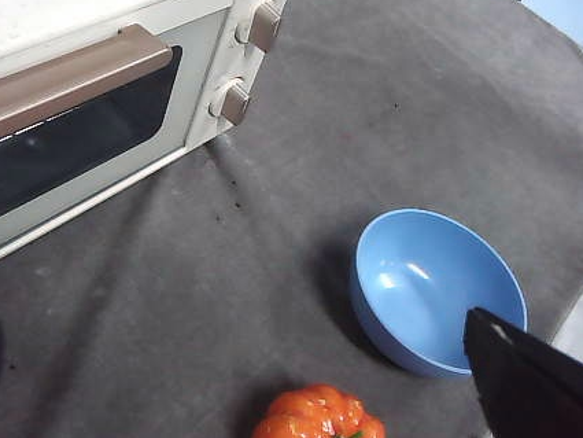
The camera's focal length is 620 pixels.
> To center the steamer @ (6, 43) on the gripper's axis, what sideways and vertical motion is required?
10.4 centimeters left and 3.1 centimeters up
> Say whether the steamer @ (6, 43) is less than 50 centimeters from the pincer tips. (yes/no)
yes
